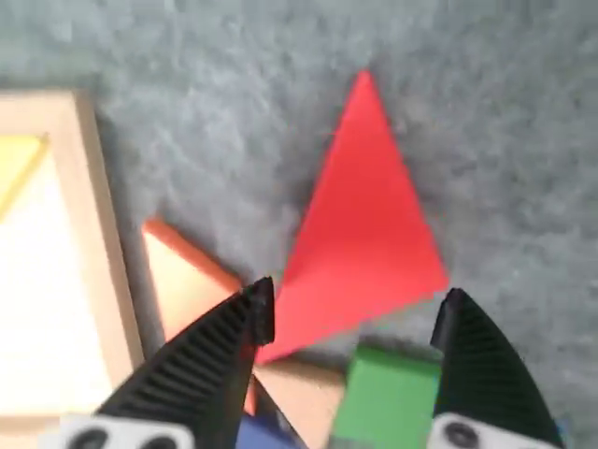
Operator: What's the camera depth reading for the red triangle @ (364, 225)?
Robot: approximately 12.7 cm
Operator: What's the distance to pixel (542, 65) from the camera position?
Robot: approximately 11.5 cm
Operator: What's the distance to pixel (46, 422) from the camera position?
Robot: approximately 15.9 cm
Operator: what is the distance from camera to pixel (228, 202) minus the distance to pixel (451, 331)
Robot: approximately 2.7 cm
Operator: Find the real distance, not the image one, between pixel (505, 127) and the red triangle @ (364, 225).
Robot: approximately 4.9 cm
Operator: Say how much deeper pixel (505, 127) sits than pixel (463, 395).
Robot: approximately 3.7 cm
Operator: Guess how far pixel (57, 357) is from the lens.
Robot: approximately 14.9 cm
